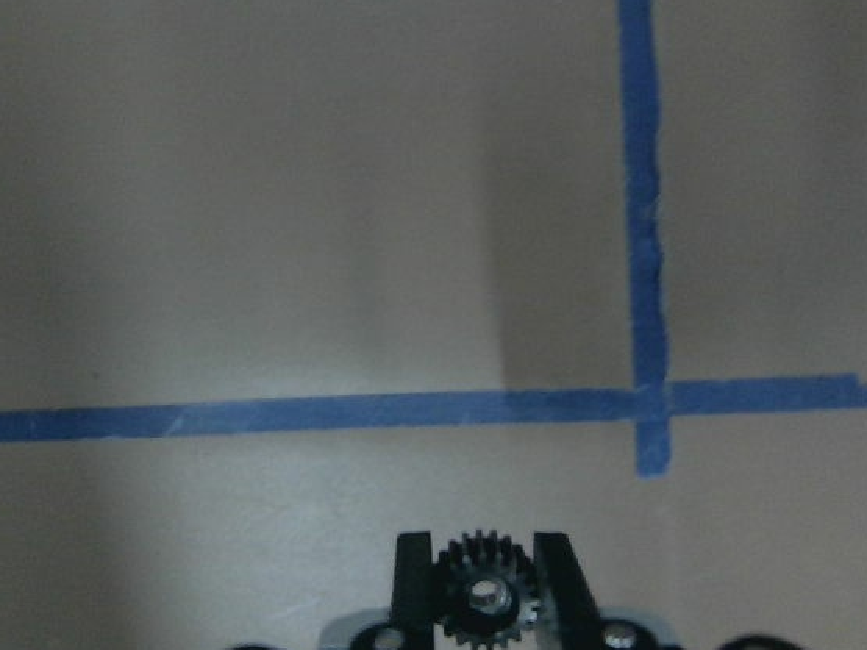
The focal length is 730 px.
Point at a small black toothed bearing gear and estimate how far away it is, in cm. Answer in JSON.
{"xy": [485, 575], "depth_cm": 14.1}
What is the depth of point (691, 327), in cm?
19.9
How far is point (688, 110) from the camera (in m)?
0.191
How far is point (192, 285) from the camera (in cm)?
21.3
